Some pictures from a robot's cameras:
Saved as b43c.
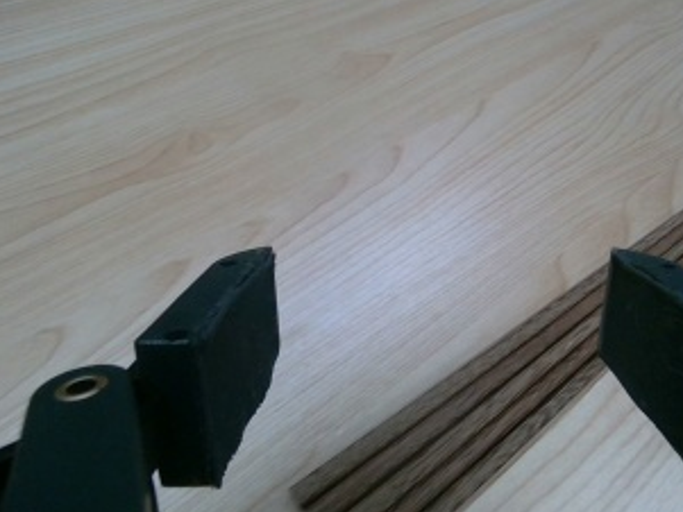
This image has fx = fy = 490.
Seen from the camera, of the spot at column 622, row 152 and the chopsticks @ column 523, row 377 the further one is the spot at column 622, row 152.
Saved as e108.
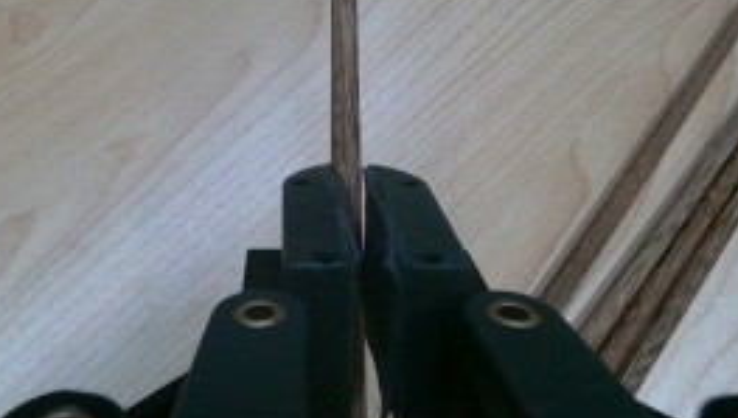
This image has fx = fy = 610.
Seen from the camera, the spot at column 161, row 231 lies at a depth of 16.5cm.
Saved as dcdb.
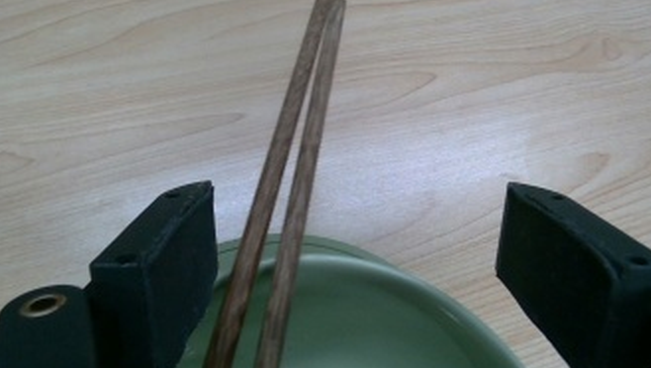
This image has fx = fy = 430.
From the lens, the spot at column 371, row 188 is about 19.2cm away.
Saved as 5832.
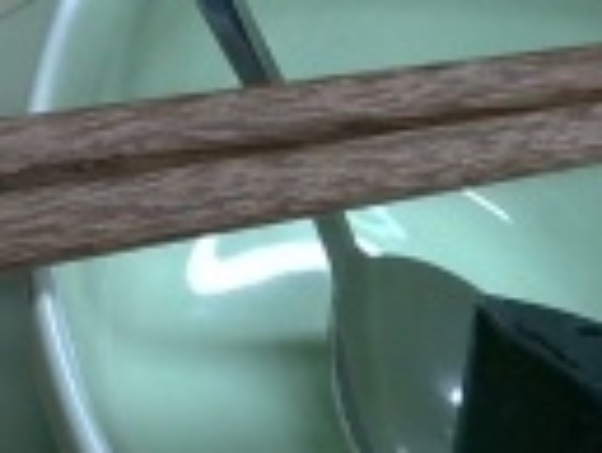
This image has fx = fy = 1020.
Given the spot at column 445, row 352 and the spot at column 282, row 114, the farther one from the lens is the spot at column 445, row 352.
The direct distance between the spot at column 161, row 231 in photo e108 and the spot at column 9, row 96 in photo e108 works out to 6.7cm.
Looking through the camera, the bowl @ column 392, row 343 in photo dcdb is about 12.6cm away.
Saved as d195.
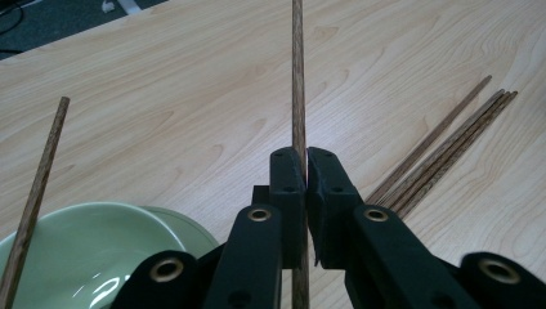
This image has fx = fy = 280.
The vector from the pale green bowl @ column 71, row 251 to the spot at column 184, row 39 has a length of 25.8cm.
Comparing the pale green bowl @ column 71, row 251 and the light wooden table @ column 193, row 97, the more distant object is the light wooden table.
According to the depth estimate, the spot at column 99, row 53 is 31.6cm from the camera.
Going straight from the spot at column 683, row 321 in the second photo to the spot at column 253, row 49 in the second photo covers 14.8cm.
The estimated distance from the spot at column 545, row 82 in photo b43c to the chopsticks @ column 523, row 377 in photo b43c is 19.1cm.
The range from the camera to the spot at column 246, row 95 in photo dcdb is 20.3cm.
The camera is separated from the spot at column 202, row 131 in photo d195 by 26.7cm.
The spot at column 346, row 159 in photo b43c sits 24.5cm from the camera.
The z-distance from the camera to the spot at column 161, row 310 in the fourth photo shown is 15.7cm.
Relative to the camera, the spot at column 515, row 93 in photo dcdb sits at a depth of 21.9cm.
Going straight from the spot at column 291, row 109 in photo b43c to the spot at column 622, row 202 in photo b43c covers 17.8cm.
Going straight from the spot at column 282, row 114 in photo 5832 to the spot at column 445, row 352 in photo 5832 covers 5.3cm.
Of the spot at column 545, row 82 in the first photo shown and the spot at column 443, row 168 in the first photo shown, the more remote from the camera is the spot at column 545, row 82 in the first photo shown.
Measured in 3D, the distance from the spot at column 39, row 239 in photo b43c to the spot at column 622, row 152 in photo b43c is 28.5cm.
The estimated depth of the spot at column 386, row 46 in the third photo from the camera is 22.3cm.
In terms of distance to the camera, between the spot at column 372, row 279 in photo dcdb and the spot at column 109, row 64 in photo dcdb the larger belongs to the spot at column 109, row 64 in photo dcdb.
